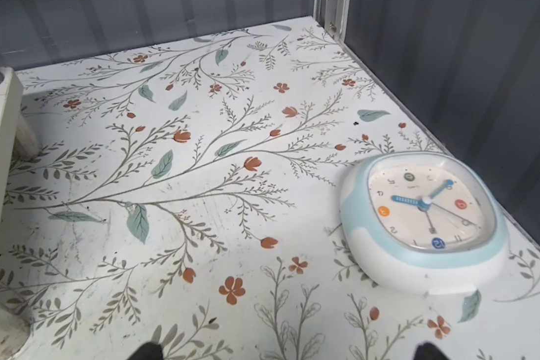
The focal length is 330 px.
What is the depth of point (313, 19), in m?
0.458
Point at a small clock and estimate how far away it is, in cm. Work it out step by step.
Location: (422, 214)
Edges: (342, 225), (504, 221)
Span in the image = √((504 − 342)² + (225 − 221)²) = 162 px
Physical span ≈ 9.9 cm
Distance = focal length × physical span / span in the image = 330 × 9.9 / 162 = 20.2 cm
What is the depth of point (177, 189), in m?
0.266
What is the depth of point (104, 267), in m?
0.223
